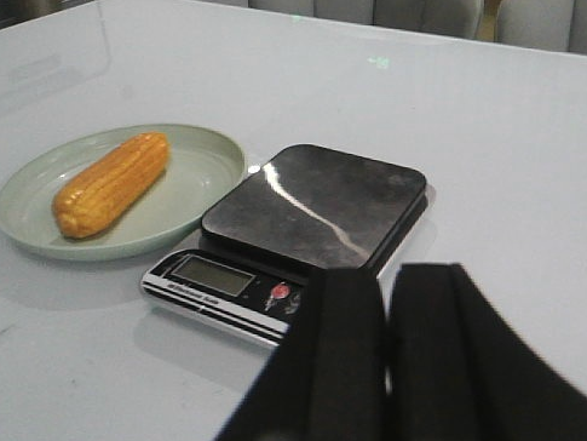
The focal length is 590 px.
Query: The corn stays where it is. Does the plate at x=205, y=167 need to be moved left or right to reach it?
[A] right
[B] left
Result: [B] left
Query: To get to the scale at x=321, y=207, must the plate at x=205, y=167 move right or left in the picture?
[A] right
[B] left
Result: [A] right
Query: Robot gripper fingers open to 9 cm: is the corn too wide to fit between them?
[A] Yes
[B] No
Result: [B] No
